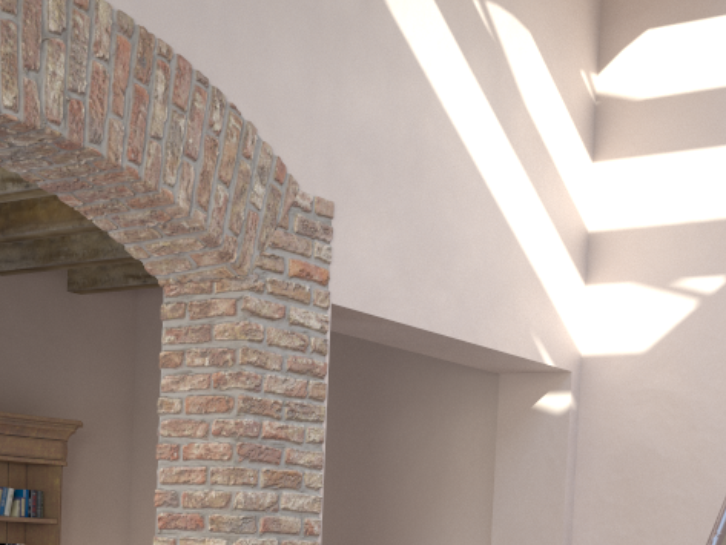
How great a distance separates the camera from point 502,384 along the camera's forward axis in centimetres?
666

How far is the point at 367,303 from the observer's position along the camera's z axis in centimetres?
523

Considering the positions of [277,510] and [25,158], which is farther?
[277,510]

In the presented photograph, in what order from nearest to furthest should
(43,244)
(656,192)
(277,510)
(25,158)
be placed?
(25,158) → (277,510) → (656,192) → (43,244)

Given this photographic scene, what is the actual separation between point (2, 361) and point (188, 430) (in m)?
3.05

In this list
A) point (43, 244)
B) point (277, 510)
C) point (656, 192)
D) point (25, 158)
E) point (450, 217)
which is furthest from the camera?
point (43, 244)

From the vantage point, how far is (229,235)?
465 cm

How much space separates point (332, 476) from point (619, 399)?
167cm

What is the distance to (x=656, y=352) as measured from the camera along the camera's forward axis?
6.32 m

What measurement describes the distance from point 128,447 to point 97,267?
1059mm

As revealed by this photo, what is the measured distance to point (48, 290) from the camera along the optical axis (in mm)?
7819

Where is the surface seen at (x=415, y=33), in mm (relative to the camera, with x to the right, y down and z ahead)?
(200, -849, 5596)

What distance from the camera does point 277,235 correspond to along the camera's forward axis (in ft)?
15.8

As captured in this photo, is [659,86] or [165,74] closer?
[165,74]

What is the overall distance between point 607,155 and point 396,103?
1557 mm

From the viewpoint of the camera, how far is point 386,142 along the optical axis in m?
5.39

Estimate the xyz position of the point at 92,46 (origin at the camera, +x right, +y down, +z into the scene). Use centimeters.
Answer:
(-75, -60, 426)

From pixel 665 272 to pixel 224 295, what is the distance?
242 centimetres

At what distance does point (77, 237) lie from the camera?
23.4 feet

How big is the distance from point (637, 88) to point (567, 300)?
0.99m

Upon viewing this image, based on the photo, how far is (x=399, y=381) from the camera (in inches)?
281

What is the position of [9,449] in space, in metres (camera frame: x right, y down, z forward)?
(-1.79, 0.88, 7.15)

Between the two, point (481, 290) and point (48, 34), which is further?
point (481, 290)
